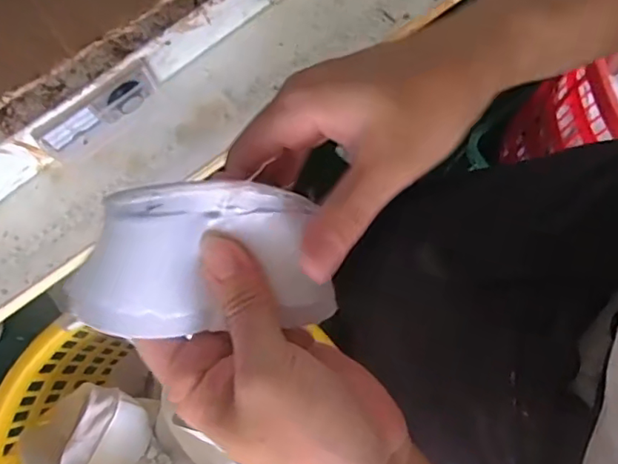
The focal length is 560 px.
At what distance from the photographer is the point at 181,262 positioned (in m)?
0.224

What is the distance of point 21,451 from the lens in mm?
680

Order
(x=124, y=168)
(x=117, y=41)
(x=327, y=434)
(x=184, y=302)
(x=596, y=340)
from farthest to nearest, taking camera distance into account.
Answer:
(x=124, y=168), (x=117, y=41), (x=596, y=340), (x=184, y=302), (x=327, y=434)

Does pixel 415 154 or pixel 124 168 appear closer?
pixel 415 154

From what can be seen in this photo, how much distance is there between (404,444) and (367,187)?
0.105 meters

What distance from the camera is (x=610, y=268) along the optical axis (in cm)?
31.6

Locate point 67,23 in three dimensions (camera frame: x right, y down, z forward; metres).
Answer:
(-0.220, -0.189, 0.510)

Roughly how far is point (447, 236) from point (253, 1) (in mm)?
362

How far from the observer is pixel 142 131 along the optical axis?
591 mm

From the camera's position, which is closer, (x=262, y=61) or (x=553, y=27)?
(x=553, y=27)

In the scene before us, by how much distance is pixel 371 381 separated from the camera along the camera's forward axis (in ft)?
0.793

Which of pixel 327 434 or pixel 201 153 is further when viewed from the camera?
pixel 201 153

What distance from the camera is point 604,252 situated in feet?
1.053

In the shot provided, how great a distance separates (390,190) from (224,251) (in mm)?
72

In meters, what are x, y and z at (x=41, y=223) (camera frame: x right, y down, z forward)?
(-0.272, -0.009, 0.571)

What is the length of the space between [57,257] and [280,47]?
0.321 metres

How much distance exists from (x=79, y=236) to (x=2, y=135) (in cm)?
12.3

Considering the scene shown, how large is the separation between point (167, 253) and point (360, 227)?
0.078 metres

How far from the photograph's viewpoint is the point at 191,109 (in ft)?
1.968

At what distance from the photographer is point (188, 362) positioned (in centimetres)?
22.4

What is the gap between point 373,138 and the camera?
225mm

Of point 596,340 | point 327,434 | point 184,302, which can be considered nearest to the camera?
point 327,434

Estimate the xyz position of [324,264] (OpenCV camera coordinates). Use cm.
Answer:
(0.6, 1.3, 22.2)
